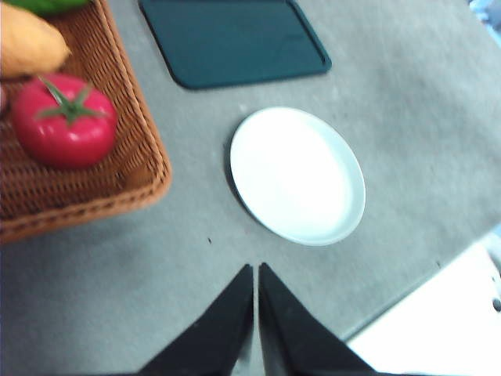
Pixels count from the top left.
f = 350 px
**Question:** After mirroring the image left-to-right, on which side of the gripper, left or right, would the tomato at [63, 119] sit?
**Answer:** right

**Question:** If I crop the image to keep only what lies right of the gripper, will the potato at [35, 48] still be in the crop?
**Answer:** no

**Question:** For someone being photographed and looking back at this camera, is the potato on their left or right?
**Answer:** right

